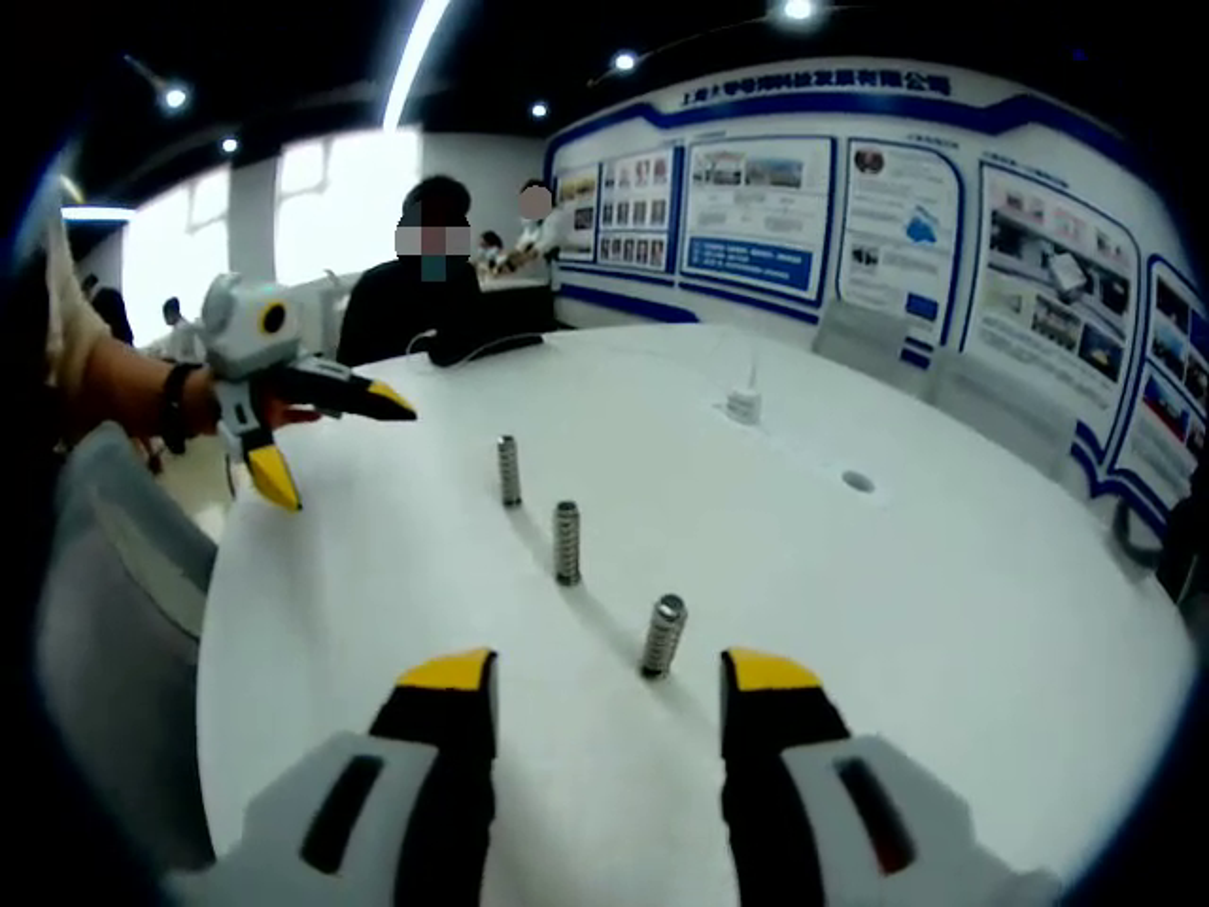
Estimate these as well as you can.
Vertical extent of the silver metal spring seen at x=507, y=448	2 inches.
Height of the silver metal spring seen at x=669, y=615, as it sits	2 inches.
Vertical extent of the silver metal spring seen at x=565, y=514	2 inches.
